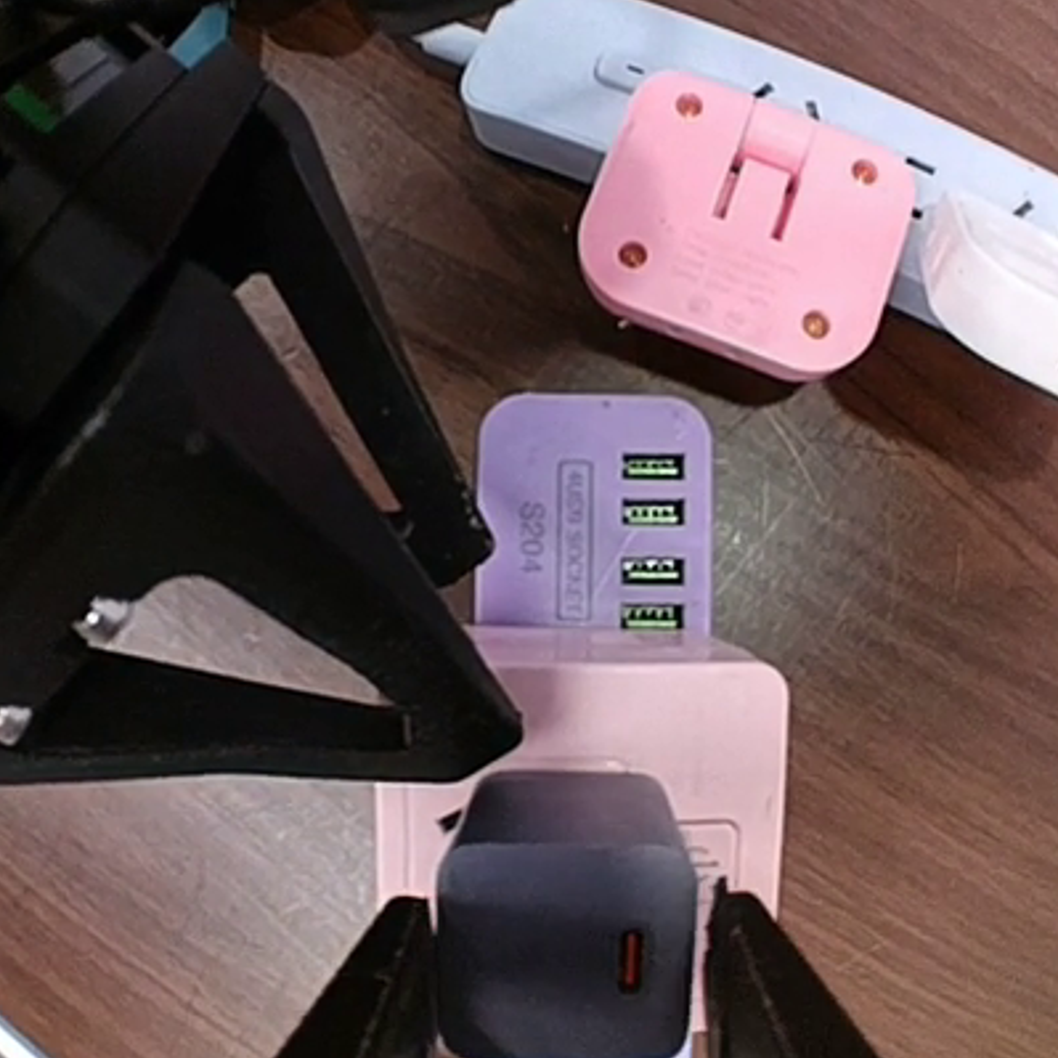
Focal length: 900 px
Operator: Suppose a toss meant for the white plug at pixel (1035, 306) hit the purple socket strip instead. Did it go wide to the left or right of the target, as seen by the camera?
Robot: Left
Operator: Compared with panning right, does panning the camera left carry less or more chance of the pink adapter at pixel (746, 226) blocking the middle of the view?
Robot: Less
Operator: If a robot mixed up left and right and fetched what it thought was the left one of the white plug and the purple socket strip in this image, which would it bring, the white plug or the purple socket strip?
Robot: The white plug
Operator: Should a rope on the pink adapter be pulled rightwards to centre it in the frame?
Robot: No
